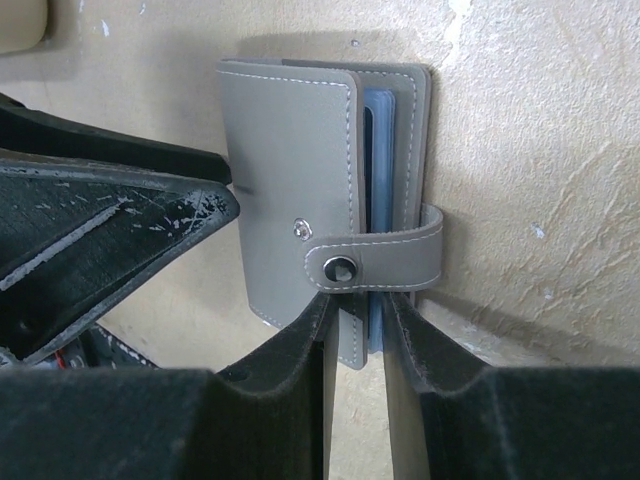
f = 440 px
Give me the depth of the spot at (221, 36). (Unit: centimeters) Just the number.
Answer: 17.4
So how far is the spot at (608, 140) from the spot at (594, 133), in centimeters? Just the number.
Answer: 0.4
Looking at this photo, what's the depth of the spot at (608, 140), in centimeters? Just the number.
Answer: 9.8
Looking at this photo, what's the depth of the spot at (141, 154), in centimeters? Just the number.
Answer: 18.0
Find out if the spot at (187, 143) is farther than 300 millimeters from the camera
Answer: No.
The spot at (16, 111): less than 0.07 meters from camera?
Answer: No.
